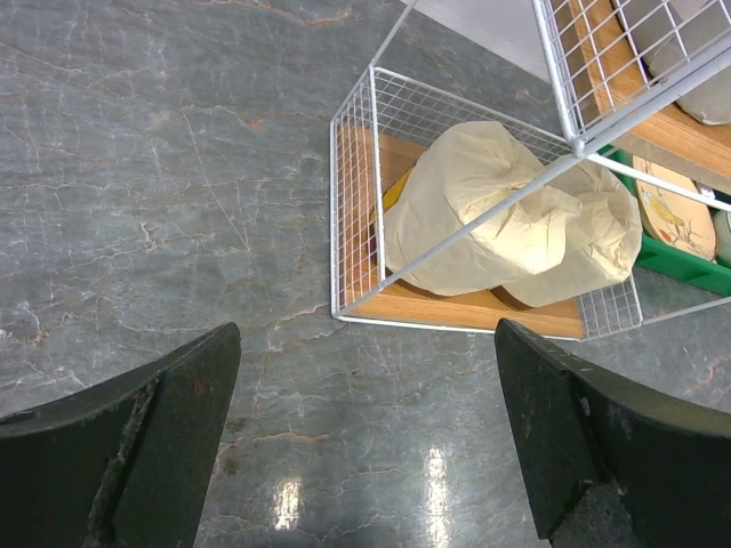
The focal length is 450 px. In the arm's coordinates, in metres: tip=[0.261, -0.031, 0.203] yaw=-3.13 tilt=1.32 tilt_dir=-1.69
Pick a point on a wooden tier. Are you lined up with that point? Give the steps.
Wooden tier: at (400, 303)
Where the gripper would land if it went straight down: (240, 403)
Offset right in the image ≈ 0.124 m
Offset up in the image ≈ 0.091 m
Image right, in the arm's axes = (cos(yaw), sin(yaw)) = (cos(-3.13), sin(-3.13)) = (-1.000, -0.012)
Image up, in the arm's axes = (-sin(yaw), cos(yaw)) = (0.012, -1.000)
Move = offset right · image right + offset up · image up = 0.124 · (-1.000, -0.012) + 0.091 · (0.012, -1.000) = (-0.123, -0.092) m
Target = tip + move = (0.261, -0.031) + (-0.123, -0.092) = (0.138, -0.123) m
Length of the move = √((-0.123)² + (-0.092)²) = 0.154 m
Lined up (within 0.02 m)? 0.154 ≥ 0.02, so no
